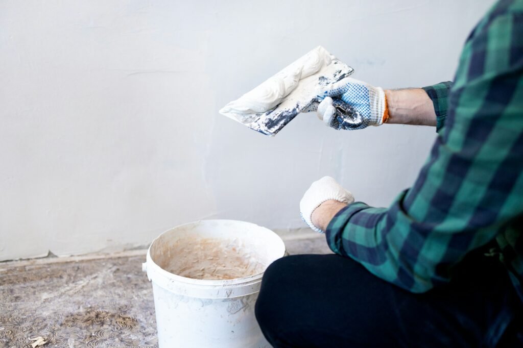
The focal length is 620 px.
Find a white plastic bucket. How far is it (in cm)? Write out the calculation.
Location: (209, 297)
Edge pixels: (186, 347), (234, 221)
Apparent size = √((234 - 186)² + (347 - 221)²) = 135 px
Real size ≈ 27.0 cm
Distance = focal length · real size / apparent size = 620 · 27.0 / 135 = 124.0 cm
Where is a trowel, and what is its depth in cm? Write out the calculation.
Location: (288, 93)
Edge pixels: (237, 121), (343, 63)
Apparent size = √((343 - 237)² + (121 - 63)²) = 121 px
Real size ≈ 25.9 cm
Distance = focal length · real size / apparent size = 620 · 25.9 / 121 = 132.7 cm
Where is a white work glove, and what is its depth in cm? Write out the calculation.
Location: (352, 105)
Edge pixels: (319, 103), (387, 107)
Apparent size = √((387 - 319)² + (107 - 103)²) = 68 px
Real size ≈ 14.0 cm
Distance = focal length · real size / apparent size = 620 · 14.0 / 68 = 127.6 cm
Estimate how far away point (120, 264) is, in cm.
177.4
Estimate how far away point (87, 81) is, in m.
1.633
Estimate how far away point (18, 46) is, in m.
1.564
